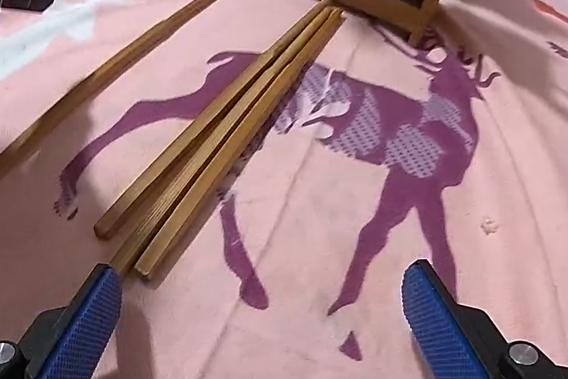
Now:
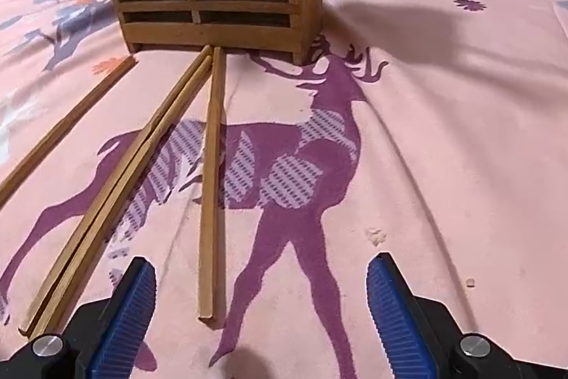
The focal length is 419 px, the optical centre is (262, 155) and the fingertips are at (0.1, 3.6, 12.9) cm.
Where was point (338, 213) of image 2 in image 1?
[456, 194]
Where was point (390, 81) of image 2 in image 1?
[500, 92]
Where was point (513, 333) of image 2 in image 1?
out of view
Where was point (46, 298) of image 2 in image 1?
[137, 200]
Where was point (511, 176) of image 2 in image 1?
out of view
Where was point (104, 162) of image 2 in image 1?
[215, 72]
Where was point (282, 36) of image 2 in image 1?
[407, 14]
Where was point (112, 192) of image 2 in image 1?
[233, 105]
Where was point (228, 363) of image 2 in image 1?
[348, 315]
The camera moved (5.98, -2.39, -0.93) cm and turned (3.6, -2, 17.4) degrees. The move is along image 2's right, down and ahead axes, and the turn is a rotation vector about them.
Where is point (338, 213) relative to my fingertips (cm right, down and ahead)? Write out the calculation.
Match in image 1: (456, 194)
Lens distortion: too large to triangulate
Estimated depth ≈ 17.1 cm
Right of the camera = (x - centre x) · depth / focal length = (338 - 262) · 17.1 / 419 = 3.1 cm
Down from the camera = (y - centre y) · depth / focal length = (213 - 155) · 17.1 / 419 = 2.4 cm
Offset = (right, down, depth) - fingertips = (3.1, 2.4, 17.1) - (0.1, 3.6, 12.9) = (3.0, -1.2, 4.2) cm
Would the fingertips close on that exact spot? no
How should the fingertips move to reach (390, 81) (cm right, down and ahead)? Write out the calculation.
Match in image 1: (500, 92)
Lens distortion: too large to triangulate
Estimated depth ≈ 22.4 cm
Right of the camera ≈ 7.1 cm
Down from the camera ≈ -4.1 cm
Offset = (right, down, depth) - fingertips = (7.1, -4.1, 22.4) - (0.1, 3.6, 12.9) = (7.0, -7.7, 9.5) cm
Would the fingertips close on that exact spot? no
